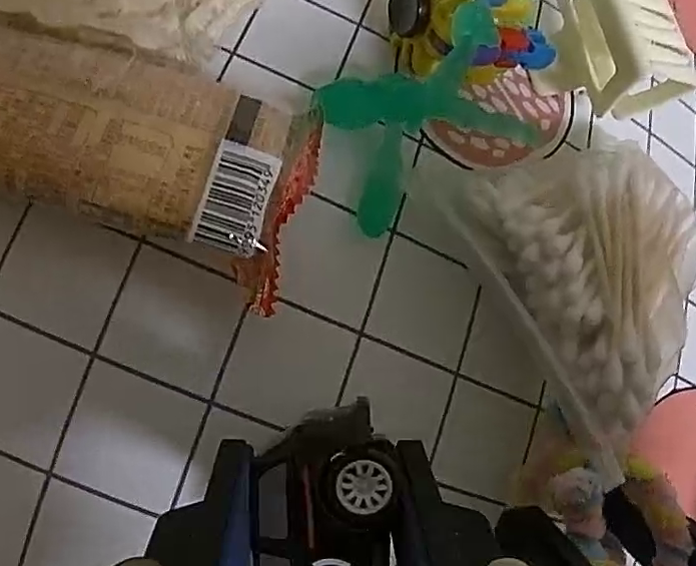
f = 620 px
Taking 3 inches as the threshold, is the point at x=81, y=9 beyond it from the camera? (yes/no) Yes
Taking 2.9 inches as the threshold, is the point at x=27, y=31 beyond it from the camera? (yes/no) Yes
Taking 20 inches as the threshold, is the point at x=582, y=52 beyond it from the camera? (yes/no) No
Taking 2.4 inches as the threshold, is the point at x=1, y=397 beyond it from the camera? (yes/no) Yes
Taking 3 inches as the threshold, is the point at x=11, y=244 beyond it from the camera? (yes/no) Yes
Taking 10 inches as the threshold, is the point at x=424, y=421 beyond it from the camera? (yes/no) No
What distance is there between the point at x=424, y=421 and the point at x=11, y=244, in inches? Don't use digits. Four inches
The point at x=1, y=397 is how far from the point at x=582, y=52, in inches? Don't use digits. Eight inches
